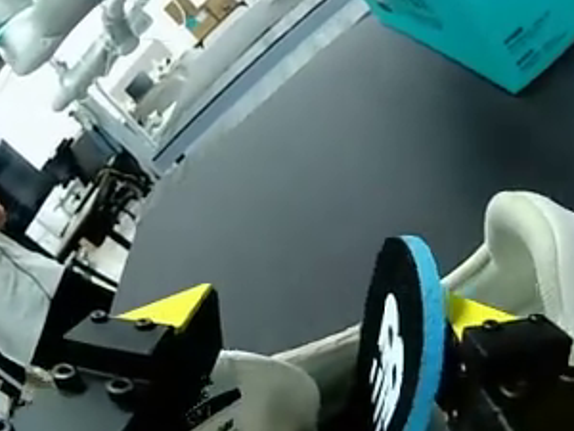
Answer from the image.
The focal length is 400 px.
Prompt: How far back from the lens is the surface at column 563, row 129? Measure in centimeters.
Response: roughly 22.7 cm

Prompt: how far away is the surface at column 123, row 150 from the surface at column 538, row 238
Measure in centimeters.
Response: roughly 254.0 cm

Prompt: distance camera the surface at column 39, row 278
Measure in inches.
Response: roughly 43.2 in

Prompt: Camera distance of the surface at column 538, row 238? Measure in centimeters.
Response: roughly 9.2 cm

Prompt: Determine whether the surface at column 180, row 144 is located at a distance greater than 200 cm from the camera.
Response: no

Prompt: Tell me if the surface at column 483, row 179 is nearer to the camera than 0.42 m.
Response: yes

